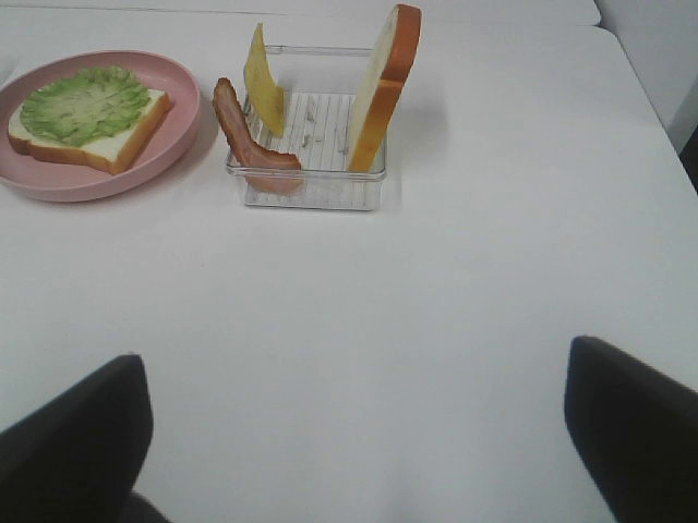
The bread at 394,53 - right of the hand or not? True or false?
True
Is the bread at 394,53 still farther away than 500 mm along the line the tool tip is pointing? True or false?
False
